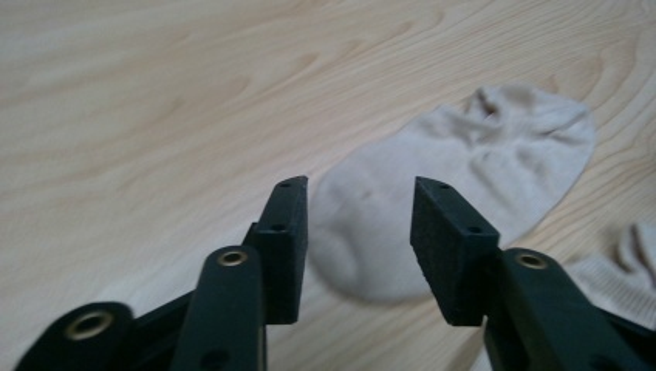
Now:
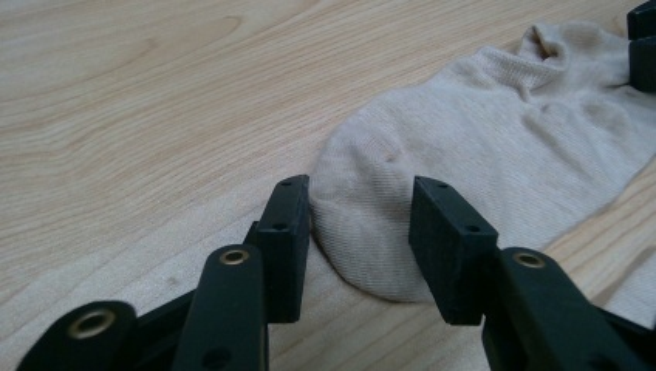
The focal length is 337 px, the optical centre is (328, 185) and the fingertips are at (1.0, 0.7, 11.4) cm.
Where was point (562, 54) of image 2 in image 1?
[501, 112]
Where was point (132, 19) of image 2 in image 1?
[161, 82]
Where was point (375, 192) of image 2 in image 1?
[351, 225]
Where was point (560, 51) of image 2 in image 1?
[500, 109]
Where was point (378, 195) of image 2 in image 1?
[354, 228]
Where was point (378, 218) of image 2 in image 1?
[357, 246]
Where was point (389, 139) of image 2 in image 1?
[365, 182]
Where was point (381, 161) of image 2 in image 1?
[359, 199]
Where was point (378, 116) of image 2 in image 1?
[357, 163]
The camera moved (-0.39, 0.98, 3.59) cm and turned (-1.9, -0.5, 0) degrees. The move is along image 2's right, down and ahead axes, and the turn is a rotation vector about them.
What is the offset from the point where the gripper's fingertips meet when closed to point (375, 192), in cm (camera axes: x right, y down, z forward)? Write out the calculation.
In image 1: (351, 225)
Lens distortion: small
Without the rotation = (351, 225) rotated by (1.9, 0.5, 0) degrees = (354, 214)
Disparity in y = 214 - 192 = 22 px
Pixels from centre = 214 - 185 = 29 px
Depth = (focal length * move down - pixels from centre * move ahead) / disparity = (337 * 0.98 - 29 * 3.59) / 22 = (330.26 - 104.11) / 22 = 226.15 / 22 = 10.3 cm
Right of the camera = (x - centre x) * depth / focal length = (375 - 328) * 10.3 / 337 = 1.4 cm
Down from the camera = (y - centre y) * depth / focal length = (192 - 185) * 10.3 / 337 = 0.2 cm
From the fingertips = (right, down, depth) - fingertips = (1.4, 0.2, 10.3) - (1.0, 0.7, 11.4) = (0.4, -0.5, -1.1) cm
Would closing now pinch that exact spot? yes
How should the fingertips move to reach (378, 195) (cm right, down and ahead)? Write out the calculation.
In image 1: (354, 228)
Lens distortion: small
Without the rotation = (354, 228) rotated by (1.9, 0.5, 0) degrees = (357, 217)
Disparity in y = 217 - 195 = 22 px
Pixels from centre = 217 - 185 = 32 px
Depth = (focal length * move down - pixels from centre * move ahead) / disparity = (337 * 0.98 - 32 * 3.59) / 22 = (330.26 - 114.88) / 22 = 215.38 / 22 = 9.8 cm
Right of the camera = (x - centre x) * depth / focal length = (378 - 328) * 9.8 / 337 = 1.5 cm
Down from the camera = (y - centre y) * depth / focal length = (195 - 185) * 9.8 / 337 = 0.3 cm
From the fingertips = (right, down, depth) - fingertips = (1.5, 0.3, 9.8) - (1.0, 0.7, 11.4) = (0.5, -0.4, -1.6) cm
Would closing now pinch that exact spot? yes
